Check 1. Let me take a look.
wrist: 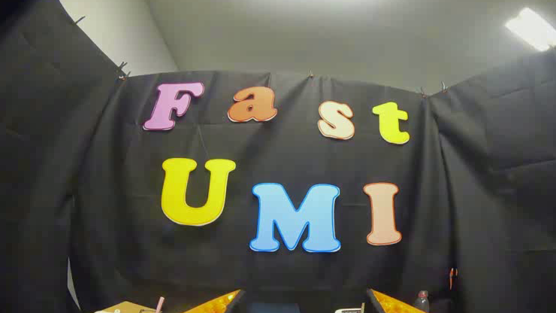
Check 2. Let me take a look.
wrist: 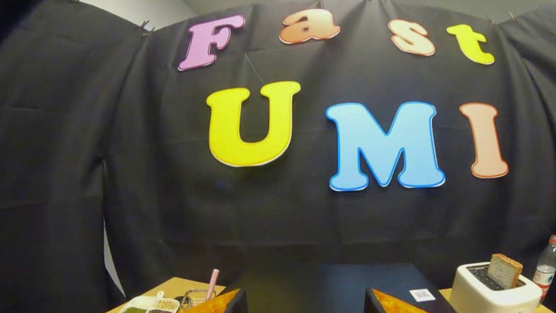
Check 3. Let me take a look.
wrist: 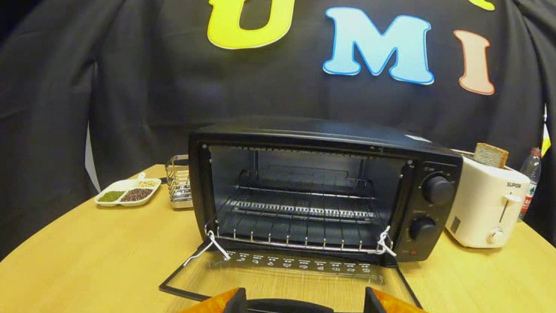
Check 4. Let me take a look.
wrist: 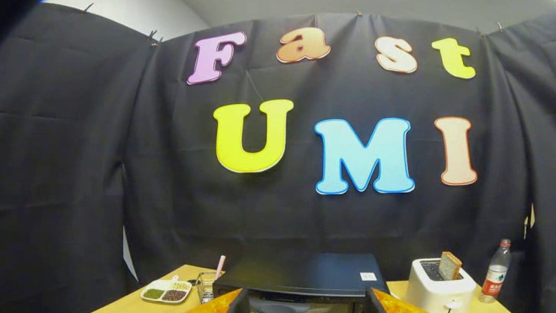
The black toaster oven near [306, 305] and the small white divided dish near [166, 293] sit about 485 mm from each other.
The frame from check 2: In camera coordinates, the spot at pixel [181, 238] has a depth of 769 mm.
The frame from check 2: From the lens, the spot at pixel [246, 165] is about 743 mm away.
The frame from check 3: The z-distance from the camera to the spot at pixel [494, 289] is 182 mm.
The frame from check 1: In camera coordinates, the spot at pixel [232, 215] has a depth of 899 mm.
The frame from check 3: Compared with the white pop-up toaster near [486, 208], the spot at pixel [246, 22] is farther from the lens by 352 mm.
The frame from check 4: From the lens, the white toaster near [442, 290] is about 308 mm away.
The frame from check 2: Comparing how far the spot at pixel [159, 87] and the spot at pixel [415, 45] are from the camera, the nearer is the spot at pixel [415, 45].
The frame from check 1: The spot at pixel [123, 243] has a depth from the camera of 841 mm.
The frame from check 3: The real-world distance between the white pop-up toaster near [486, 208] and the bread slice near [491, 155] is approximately 141 mm.
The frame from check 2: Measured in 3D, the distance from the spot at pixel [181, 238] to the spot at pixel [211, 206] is 193 mm.
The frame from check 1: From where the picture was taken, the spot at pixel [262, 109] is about 1091 mm away.
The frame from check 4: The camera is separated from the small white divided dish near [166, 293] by 557 mm.
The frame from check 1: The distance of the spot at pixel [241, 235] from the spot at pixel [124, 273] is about 616 mm.
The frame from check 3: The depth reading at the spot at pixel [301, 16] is 594 mm.
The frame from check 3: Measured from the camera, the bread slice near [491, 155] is 330 mm away.
